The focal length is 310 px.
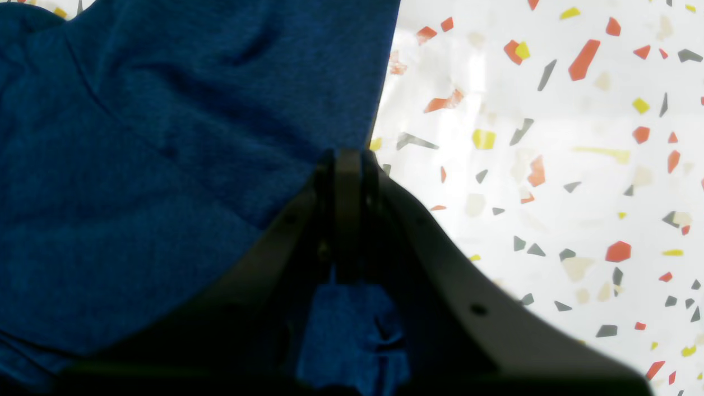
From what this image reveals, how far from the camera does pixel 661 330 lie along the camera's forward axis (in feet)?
0.560

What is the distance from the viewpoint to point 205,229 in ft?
0.546

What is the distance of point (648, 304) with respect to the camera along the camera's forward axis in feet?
0.554

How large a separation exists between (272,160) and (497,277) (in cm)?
13.8

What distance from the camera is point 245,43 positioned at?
0.509 feet

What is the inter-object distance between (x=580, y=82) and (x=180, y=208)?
21.8 cm

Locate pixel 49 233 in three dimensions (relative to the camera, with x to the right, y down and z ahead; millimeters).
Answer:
(-168, 20, 170)

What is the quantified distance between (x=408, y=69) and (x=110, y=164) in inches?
6.49

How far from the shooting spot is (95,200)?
16.7 centimetres

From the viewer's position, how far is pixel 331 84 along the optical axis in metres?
0.157

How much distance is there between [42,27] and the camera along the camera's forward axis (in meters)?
0.159

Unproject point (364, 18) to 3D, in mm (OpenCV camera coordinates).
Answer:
(6, -88, 151)

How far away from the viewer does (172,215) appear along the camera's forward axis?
0.166 m

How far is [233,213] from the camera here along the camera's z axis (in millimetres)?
166

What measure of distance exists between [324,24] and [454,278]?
14.0 cm

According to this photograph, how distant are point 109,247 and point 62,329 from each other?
2.34 inches

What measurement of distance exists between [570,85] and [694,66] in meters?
0.064

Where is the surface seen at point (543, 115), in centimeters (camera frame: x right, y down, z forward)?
(9.9, -4.3, 15.7)
